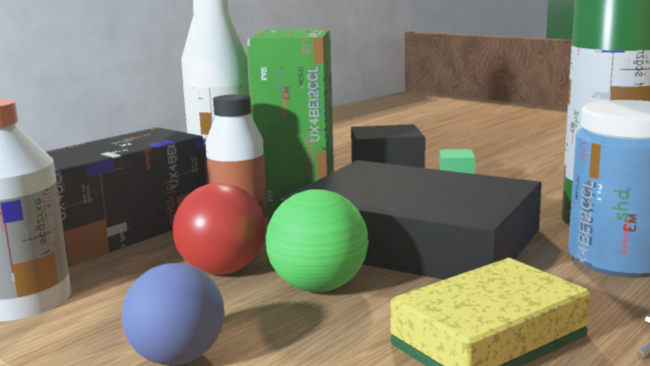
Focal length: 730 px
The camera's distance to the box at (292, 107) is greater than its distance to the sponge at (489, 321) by 23.5 centimetres.
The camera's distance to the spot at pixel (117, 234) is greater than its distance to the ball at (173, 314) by 20.1 centimetres.
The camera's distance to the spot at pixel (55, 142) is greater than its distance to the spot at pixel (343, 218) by 36.6 centimetres.
